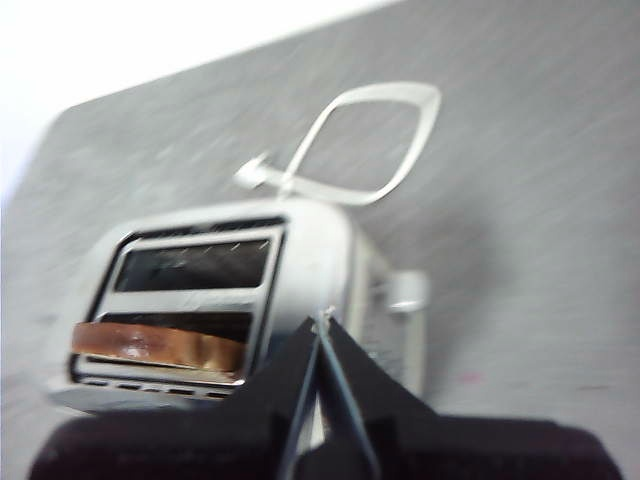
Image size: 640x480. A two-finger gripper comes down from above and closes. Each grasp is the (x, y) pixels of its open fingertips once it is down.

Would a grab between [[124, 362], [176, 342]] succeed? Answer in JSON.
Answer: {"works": false, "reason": "too_narrow"}

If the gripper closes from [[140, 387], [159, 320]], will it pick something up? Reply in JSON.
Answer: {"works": true}

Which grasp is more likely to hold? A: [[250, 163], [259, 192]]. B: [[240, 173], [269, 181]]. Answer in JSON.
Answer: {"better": "A", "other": "slips"}

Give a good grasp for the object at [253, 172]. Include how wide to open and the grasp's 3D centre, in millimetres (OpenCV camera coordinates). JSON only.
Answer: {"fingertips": [[237, 183], [279, 162]], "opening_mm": 69, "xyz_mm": [-97, -90, 622]}

